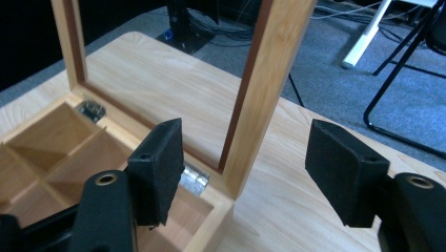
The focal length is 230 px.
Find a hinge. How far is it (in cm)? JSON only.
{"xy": [195, 176], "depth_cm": 19.8}
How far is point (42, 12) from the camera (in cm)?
107.2
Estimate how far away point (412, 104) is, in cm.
111.4
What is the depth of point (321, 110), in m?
1.11
